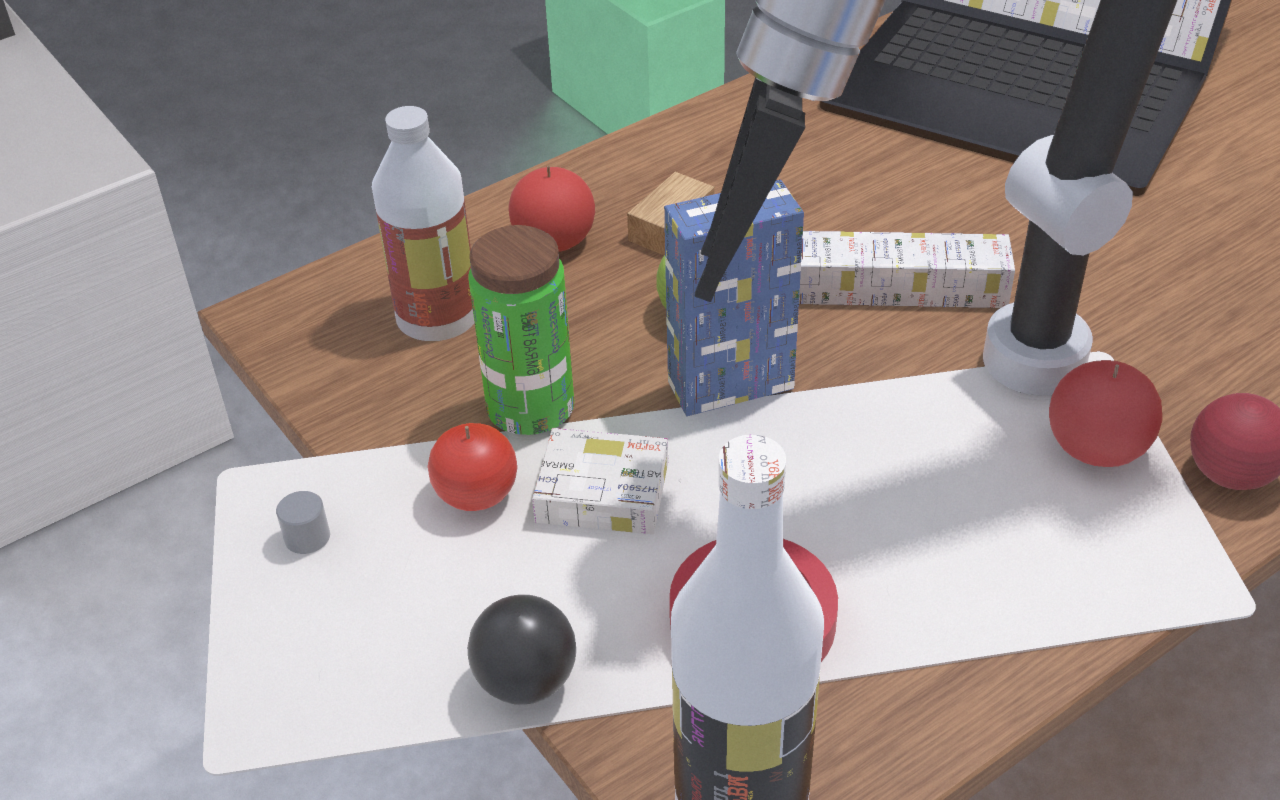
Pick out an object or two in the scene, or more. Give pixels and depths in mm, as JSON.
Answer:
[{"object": "box", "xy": [742, 310], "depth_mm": 1075}, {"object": "bottle", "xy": [746, 646], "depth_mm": 727}]

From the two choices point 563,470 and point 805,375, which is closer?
point 563,470

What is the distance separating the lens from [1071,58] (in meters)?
1.45

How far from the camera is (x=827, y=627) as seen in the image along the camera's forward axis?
3.134 feet

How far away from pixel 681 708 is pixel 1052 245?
46.3cm

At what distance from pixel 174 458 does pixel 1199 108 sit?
4.436 ft

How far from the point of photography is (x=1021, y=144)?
135.2 cm

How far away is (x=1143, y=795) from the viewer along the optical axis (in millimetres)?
1658

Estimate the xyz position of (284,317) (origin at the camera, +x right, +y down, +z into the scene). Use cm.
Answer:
(-28.5, -6.6, 122.8)

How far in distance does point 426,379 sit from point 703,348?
0.23m

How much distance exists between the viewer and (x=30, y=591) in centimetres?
191.0

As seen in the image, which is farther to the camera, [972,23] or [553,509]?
[972,23]

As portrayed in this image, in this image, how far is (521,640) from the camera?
90.7 cm

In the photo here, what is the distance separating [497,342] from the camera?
41.51 inches

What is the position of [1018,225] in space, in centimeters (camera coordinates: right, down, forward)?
(31.8, -14.7, 128.7)

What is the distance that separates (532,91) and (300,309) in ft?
5.08

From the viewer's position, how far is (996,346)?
44.41 inches
